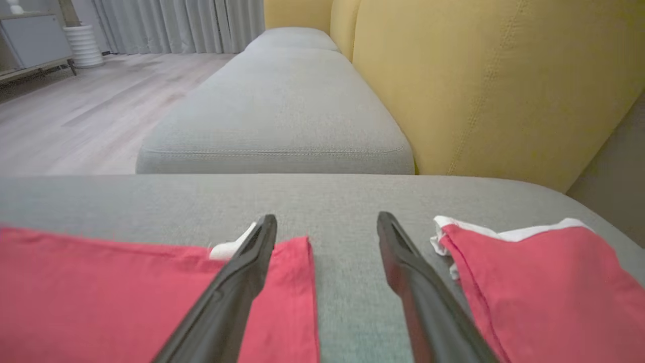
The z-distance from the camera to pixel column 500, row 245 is 184 millimeters.
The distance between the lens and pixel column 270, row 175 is 332 millimeters.
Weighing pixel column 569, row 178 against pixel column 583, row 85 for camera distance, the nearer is pixel column 583, row 85.
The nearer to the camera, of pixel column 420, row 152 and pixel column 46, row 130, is pixel column 420, row 152.
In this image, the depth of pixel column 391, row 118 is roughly 575 millimeters.
